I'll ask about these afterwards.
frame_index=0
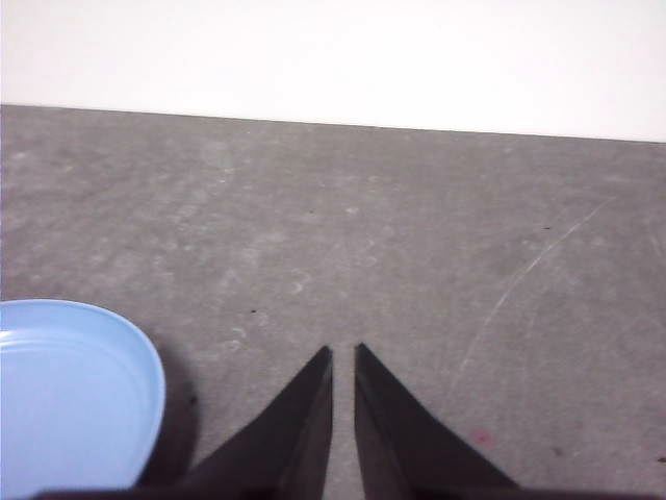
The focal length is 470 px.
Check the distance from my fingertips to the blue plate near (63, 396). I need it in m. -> It measures 0.218 m.
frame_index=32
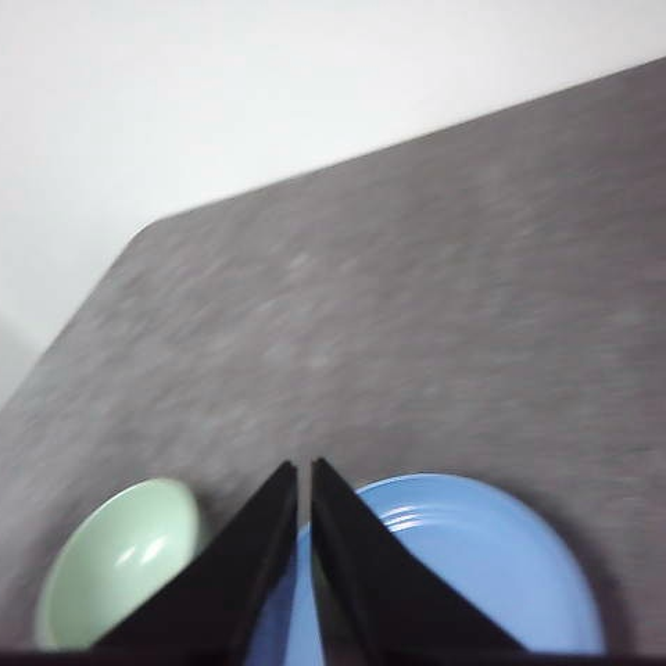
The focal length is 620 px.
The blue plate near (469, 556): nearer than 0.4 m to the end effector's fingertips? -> yes
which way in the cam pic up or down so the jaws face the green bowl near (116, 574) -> Down, toward the green bowl near (116, 574).
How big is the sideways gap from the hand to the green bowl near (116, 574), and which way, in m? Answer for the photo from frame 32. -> Estimate: 0.145 m to the left.
